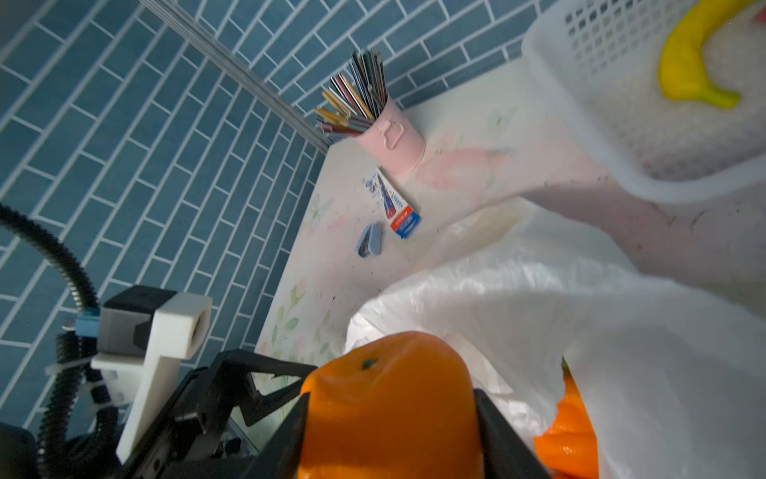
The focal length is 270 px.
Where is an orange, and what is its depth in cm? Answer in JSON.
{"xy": [392, 421], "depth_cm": 7.1}
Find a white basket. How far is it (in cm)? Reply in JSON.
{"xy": [682, 153], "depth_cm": 26.0}
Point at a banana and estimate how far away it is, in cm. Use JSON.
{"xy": [684, 82], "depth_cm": 26.0}
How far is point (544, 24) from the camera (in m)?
0.29
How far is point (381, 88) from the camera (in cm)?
44.7
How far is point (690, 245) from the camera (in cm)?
23.3
